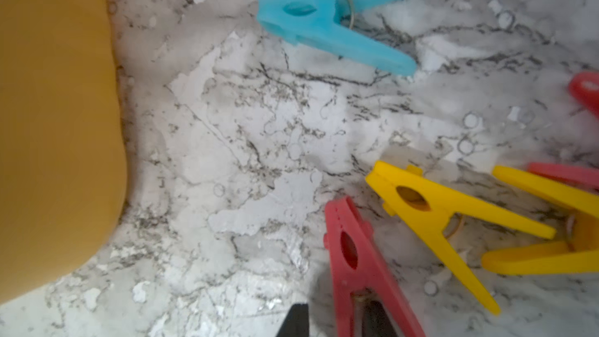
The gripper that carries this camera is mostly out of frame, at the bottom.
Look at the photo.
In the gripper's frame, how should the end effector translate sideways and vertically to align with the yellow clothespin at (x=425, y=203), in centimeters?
Right 2.8cm; up 3.8cm

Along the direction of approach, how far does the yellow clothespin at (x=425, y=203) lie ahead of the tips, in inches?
About 0.5in

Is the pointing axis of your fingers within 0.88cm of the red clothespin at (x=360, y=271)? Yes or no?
No

